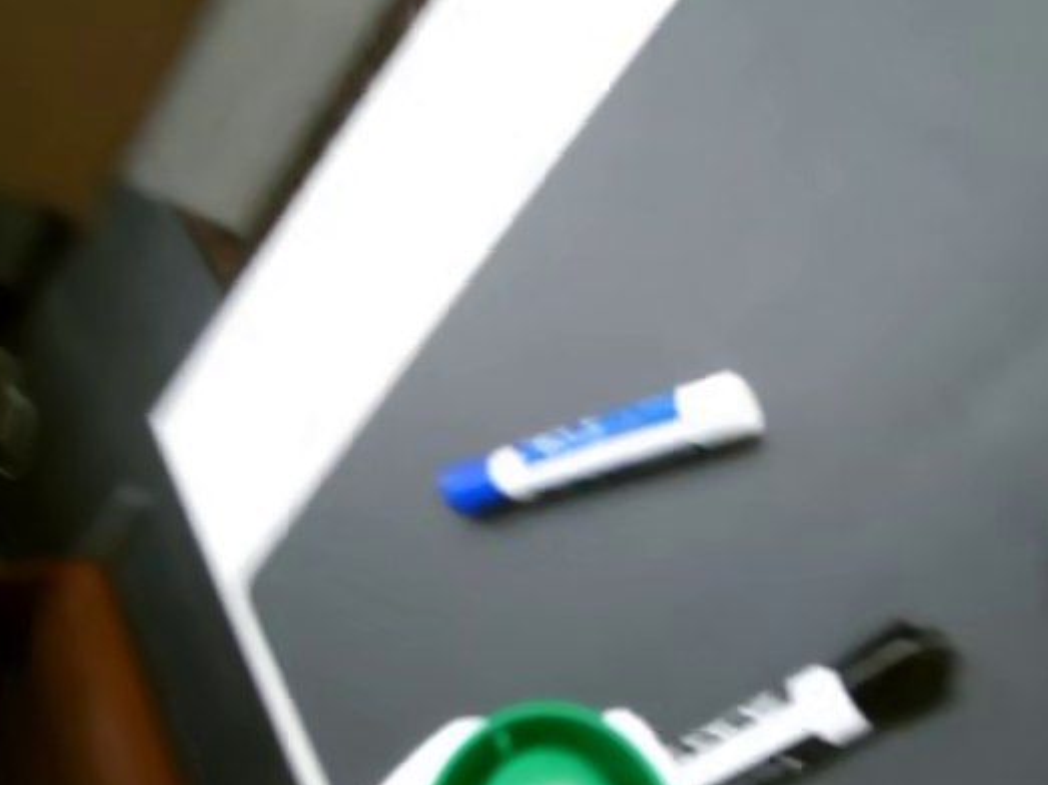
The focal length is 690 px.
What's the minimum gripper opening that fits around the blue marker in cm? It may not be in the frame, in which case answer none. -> 2.1 centimeters
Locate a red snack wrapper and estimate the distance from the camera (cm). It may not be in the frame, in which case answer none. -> none
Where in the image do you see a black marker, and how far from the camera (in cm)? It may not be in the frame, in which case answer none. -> [816, 711], 18.8 centimeters
